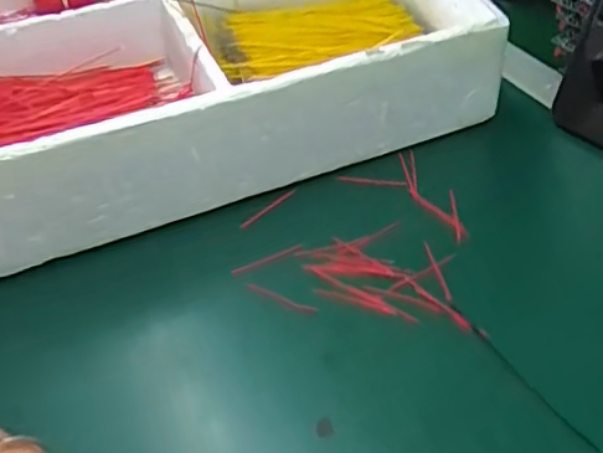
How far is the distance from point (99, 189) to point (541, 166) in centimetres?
28.2

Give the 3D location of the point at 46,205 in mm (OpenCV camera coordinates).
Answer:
(-135, -12, 387)

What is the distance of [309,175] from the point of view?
0.447 metres

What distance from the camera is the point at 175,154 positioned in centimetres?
39.7

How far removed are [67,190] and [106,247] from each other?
5.0 centimetres

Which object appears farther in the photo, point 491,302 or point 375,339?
point 491,302

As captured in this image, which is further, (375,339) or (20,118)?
(20,118)

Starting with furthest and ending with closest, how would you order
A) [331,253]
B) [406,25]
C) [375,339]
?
1. [406,25]
2. [331,253]
3. [375,339]

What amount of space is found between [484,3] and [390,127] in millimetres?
114

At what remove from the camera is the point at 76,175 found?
38.1 centimetres

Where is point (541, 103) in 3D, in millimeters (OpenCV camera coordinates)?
(171, -87, 482)

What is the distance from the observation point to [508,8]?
0.653 meters

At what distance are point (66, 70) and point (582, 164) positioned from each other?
369 mm

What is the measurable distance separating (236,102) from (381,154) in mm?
117

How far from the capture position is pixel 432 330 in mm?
358

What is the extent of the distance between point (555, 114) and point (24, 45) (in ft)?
1.209

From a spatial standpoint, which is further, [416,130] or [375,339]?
[416,130]

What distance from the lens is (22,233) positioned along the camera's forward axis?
393 millimetres

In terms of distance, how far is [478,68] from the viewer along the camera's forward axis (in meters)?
0.440

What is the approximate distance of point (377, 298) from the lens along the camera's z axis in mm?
377

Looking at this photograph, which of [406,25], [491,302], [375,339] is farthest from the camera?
[406,25]

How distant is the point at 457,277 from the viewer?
0.449 metres

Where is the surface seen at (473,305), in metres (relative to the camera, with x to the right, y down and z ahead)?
(0.109, 0.050, 0.441)
